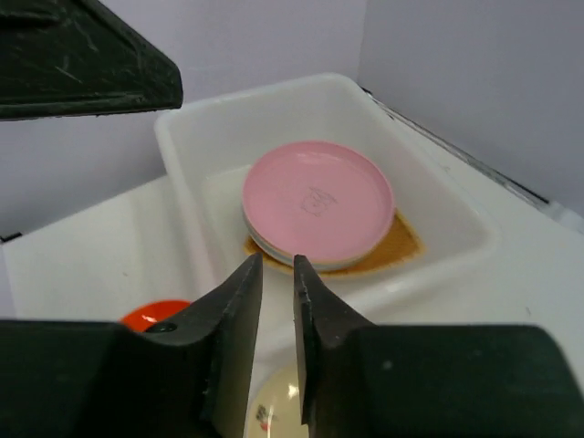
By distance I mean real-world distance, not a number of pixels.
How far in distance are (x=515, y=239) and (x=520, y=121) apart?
0.196m

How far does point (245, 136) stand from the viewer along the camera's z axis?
57.8 centimetres

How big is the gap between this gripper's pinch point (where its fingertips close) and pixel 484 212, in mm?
316

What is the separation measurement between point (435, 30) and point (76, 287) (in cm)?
69.0

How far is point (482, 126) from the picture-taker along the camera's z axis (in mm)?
620

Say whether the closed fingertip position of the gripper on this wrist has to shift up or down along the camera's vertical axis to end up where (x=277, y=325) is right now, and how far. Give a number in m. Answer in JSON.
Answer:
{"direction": "down", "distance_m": 0.105}

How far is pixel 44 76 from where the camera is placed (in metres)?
0.096

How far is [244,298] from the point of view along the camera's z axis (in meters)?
0.100

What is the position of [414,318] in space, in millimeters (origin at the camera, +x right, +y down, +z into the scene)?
(151, 115, 439)

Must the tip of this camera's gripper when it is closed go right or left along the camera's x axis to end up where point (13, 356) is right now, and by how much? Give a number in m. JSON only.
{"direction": "left", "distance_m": 0.019}

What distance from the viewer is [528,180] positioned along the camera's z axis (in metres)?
0.597

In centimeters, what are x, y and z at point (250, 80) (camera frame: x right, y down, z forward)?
(-7.6, -26.2, 64.9)

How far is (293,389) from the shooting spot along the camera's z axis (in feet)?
1.254

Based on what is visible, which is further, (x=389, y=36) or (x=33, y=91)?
(x=389, y=36)

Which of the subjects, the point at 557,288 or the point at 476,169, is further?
the point at 476,169

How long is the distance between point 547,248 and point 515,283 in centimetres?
8.9

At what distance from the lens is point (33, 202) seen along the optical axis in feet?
1.821

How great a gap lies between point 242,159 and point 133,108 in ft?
1.643

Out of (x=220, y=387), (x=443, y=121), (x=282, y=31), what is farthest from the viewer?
(x=443, y=121)

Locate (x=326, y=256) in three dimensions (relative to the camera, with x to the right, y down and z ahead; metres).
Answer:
(0.040, 0.038, 0.420)

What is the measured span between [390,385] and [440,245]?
0.406m

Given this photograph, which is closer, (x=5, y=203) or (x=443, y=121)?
(x=5, y=203)

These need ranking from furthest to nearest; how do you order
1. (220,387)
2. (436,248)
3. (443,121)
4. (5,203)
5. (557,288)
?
(443,121)
(5,203)
(557,288)
(436,248)
(220,387)

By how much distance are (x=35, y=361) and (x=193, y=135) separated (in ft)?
1.758

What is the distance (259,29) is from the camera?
596 mm

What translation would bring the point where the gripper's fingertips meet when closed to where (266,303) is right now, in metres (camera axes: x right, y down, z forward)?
(-0.026, 0.083, 0.302)

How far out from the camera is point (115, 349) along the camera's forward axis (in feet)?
0.120
